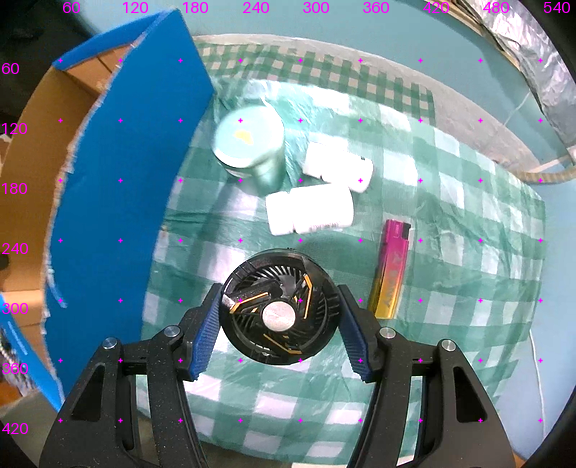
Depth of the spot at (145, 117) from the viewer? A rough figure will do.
12 centimetres
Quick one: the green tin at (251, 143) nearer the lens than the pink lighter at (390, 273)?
yep
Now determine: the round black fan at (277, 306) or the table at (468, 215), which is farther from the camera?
the table
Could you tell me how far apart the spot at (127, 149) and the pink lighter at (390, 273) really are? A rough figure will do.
21 centimetres
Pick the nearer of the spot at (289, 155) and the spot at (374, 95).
the spot at (289, 155)
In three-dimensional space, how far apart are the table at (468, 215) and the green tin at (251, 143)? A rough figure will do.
22 centimetres
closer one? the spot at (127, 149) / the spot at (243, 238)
the spot at (127, 149)
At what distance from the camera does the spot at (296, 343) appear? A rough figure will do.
10 centimetres
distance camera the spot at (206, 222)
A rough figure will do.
18 centimetres
